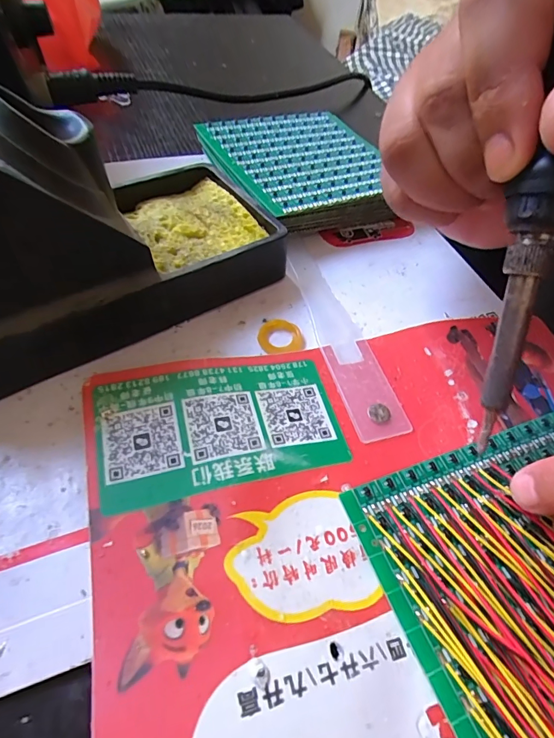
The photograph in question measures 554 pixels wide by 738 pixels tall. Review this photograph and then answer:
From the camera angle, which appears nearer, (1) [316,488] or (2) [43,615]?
(2) [43,615]

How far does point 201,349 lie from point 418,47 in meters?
1.235

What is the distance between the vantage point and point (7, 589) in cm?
11.3

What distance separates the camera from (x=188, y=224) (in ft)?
0.626

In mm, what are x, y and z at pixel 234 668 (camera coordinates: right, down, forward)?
(-10, 73, 104)

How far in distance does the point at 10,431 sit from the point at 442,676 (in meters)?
0.147

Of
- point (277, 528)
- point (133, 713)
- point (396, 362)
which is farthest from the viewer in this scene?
point (396, 362)

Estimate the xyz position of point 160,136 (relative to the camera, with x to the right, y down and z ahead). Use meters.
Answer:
(-0.077, -0.155, 0.283)

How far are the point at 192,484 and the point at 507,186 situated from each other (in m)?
0.126

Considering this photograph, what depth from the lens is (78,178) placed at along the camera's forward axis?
0.432 feet

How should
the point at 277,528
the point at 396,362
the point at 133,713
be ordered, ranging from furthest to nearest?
1. the point at 396,362
2. the point at 277,528
3. the point at 133,713

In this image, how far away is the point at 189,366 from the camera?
154 millimetres

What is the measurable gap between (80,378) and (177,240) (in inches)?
2.81

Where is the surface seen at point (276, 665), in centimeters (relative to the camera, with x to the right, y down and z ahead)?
(0.0, 7.3, 10.5)

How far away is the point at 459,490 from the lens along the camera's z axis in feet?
0.456

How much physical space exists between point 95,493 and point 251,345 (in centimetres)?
8.0

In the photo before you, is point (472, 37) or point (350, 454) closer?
point (472, 37)

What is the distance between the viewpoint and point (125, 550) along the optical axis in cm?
12.0

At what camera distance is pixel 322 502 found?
0.134 metres

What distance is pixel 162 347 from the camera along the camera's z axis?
0.563ft

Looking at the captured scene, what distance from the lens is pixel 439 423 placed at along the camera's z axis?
0.156 m

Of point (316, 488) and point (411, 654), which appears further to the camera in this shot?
point (316, 488)

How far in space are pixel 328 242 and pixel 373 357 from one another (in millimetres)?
82
